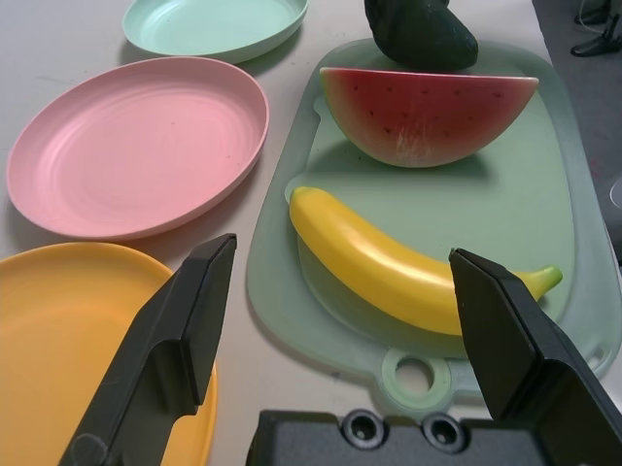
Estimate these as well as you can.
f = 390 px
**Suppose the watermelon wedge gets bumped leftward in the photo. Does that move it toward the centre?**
yes

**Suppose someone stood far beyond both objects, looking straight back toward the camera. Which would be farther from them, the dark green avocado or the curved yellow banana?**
the curved yellow banana

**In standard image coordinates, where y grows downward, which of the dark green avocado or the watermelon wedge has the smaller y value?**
the dark green avocado

